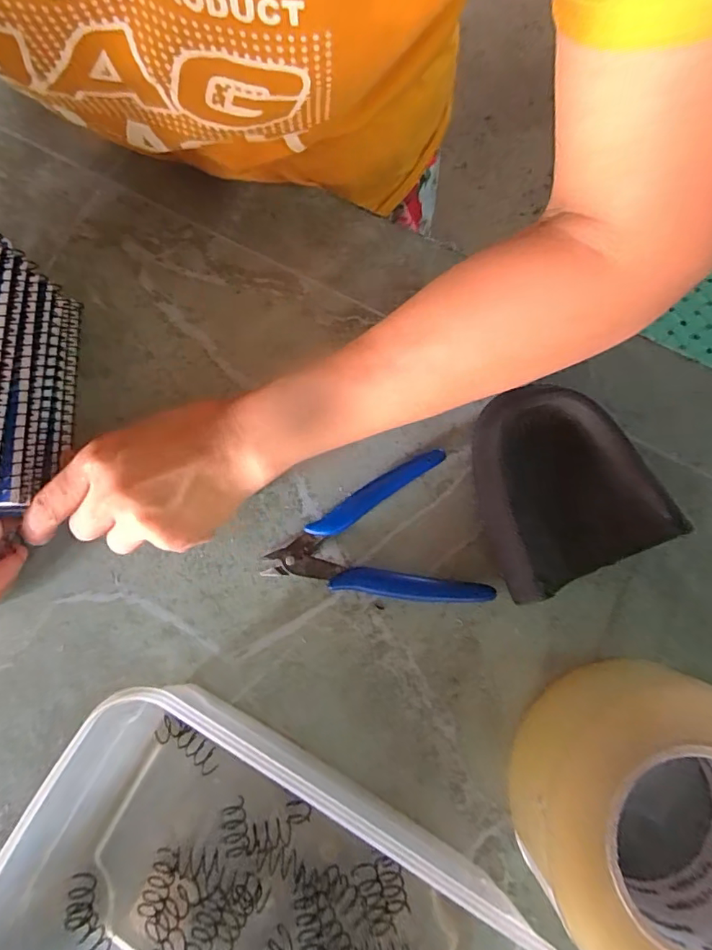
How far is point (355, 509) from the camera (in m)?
0.284
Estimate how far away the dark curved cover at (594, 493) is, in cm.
28.8
